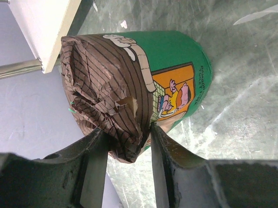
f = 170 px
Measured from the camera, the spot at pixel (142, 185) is 38.9cm away.
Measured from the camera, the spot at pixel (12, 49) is 44.9cm away.
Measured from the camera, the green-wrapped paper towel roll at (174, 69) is 13.6cm away.
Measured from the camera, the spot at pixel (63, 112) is 49.7cm away.
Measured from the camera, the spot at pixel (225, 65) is 16.5cm away.
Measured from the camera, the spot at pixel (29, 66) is 34.5cm away.
